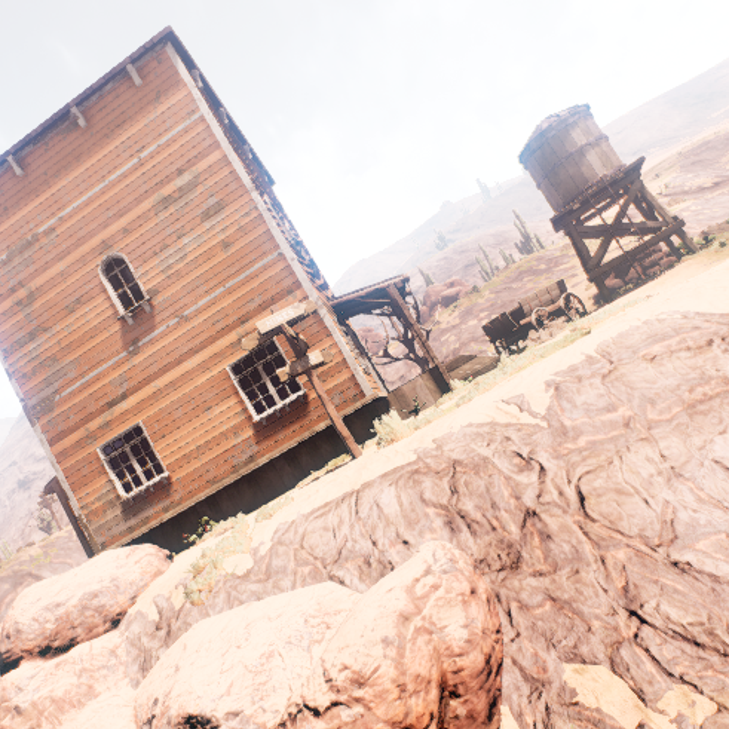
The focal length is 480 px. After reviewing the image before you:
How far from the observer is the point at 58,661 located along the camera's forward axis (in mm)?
5637

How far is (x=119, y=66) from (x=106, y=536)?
11.7 meters

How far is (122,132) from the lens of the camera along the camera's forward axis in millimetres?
11953

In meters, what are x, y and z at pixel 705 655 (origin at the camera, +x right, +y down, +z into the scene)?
(2.32, 2.00, 3.28)

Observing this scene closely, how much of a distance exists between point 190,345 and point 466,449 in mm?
8228

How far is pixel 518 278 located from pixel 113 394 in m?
28.1

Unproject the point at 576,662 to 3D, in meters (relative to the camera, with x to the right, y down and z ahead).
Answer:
(1.59, 2.26, 3.55)

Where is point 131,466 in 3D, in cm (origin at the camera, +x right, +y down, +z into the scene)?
(-724, 320, 1405)

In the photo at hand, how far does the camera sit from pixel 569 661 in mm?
3577

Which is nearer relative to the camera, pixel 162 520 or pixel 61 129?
pixel 162 520

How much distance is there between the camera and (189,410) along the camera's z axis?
37.0 ft

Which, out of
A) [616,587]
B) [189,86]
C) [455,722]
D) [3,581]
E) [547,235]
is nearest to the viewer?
[455,722]

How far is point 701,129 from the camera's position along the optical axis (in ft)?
252

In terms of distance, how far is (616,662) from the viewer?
3460mm

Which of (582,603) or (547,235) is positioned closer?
(582,603)

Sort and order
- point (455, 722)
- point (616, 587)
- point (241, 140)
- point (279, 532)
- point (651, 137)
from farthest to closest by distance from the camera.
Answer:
point (651, 137) → point (241, 140) → point (279, 532) → point (616, 587) → point (455, 722)

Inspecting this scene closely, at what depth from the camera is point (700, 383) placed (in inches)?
179

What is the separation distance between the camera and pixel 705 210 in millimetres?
29733

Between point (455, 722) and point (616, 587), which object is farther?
point (616, 587)

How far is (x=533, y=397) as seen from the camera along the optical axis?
5.39 m

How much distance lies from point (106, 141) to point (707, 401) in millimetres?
13574

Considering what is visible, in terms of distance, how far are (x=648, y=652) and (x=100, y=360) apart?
12.2 m

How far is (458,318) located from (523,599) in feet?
97.2
